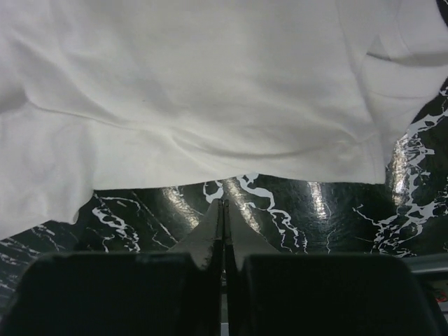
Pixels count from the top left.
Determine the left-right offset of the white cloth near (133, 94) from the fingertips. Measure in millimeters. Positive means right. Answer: -61
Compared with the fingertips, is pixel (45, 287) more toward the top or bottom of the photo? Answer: bottom
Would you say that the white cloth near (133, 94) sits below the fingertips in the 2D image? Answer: no
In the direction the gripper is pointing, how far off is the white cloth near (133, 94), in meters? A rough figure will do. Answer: 0.08
